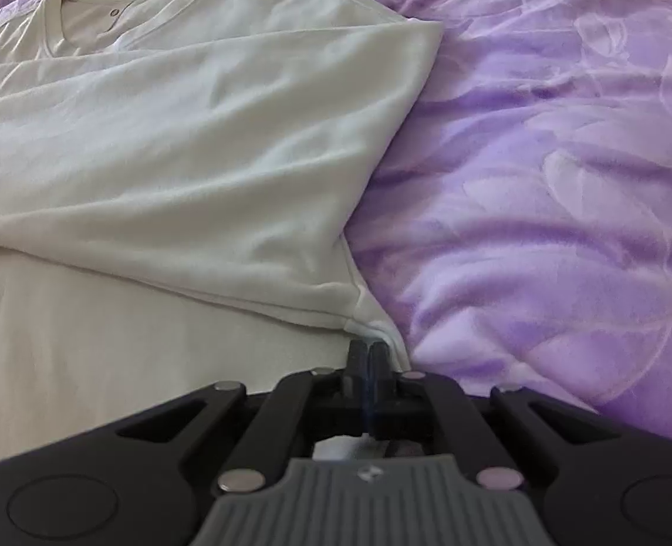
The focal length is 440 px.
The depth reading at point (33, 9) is 30.0 centimetres.
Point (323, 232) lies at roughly 18.2 centimetres from the camera.
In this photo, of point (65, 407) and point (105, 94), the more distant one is point (105, 94).
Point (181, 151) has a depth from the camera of 21.5 centimetres.
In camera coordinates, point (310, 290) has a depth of 16.8 centimetres.
